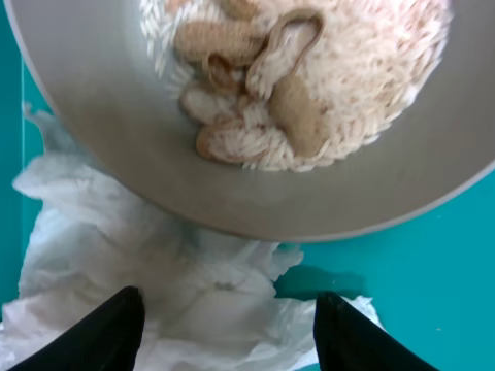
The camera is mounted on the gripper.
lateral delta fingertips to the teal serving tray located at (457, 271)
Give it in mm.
Best guess: 86 mm to the right.
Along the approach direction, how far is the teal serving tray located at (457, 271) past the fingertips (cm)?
2.7 cm along the approach axis.
